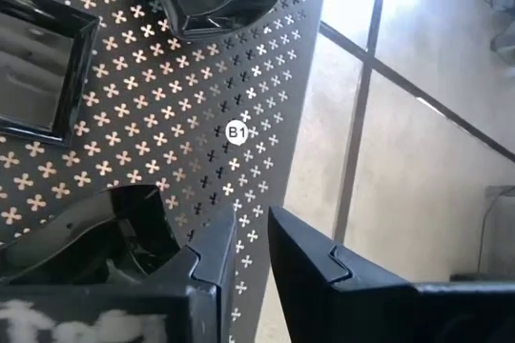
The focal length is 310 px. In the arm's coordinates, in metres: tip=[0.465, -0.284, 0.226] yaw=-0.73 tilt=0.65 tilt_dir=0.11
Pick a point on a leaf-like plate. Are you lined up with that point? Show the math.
Leaf-like plate: pixel (121, 233)
Where the gripper would land if it went straight down: (186, 215)
Error right in the picture ≈ -0.039 m
Error up in the picture ≈ -0.006 m
Picture right, in the arm's axes = (cos(yaw), sin(yaw)) = (cos(-0.73), sin(-0.73)) = (0.745, -0.667)
Picture up, in the arm's axes = (-sin(yaw), cos(yaw)) = (0.667, 0.745)
Move = error right * picture right + error up * picture up = -0.039 * (0.745, -0.667) + (-0.006) * (0.667, 0.745) = (-0.033, 0.022) m
New position = tip + move = (0.465, -0.284) + (-0.033, 0.022) = (0.432, -0.262) m
Length of the move = sqrt((-0.033)^2 + 0.022^2) = 0.040 m
Lined up (within 0.02 m)? 0.040 >= 0.02, so no
